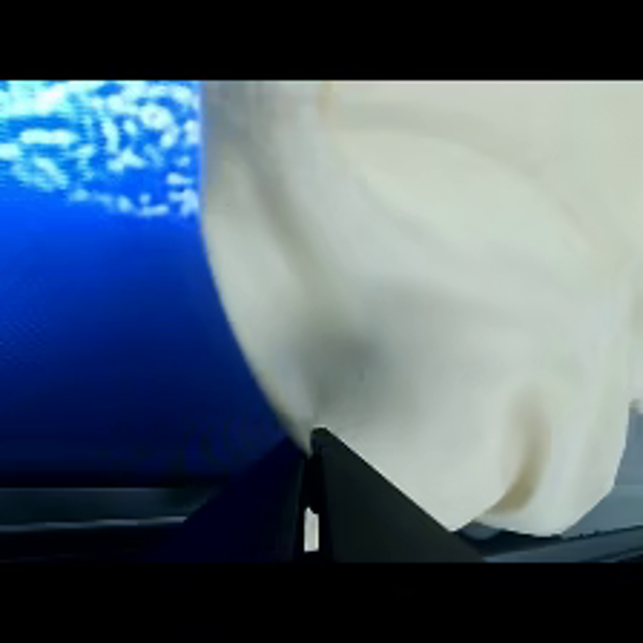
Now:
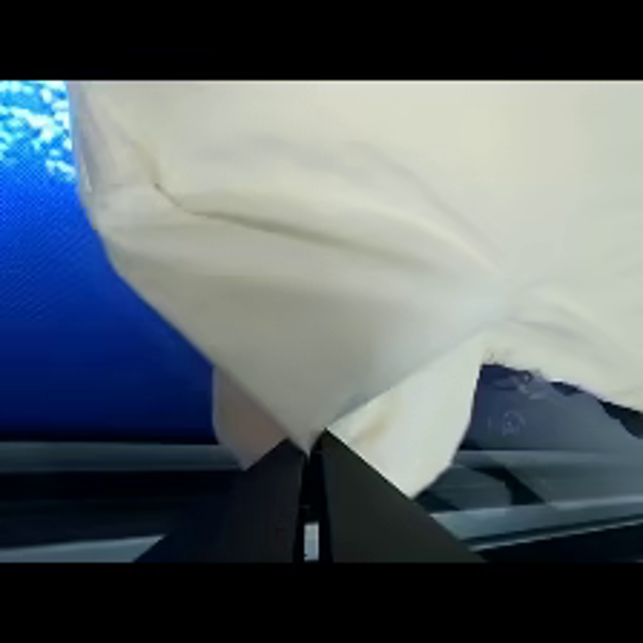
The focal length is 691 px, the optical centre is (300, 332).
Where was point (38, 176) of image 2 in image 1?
moved
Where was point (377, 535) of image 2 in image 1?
on the gripper
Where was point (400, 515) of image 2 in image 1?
on the gripper
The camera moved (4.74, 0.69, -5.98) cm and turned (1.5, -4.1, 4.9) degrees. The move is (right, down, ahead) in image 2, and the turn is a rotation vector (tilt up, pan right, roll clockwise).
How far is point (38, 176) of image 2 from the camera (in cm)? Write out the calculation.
Match in image 1: it moved, so can't triangulate
Depth by eye ≈ 17.6 cm
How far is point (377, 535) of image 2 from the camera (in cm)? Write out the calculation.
Match in image 1: it moves with the camera, so can't triangulate
Depth by eye ≈ 11.0 cm
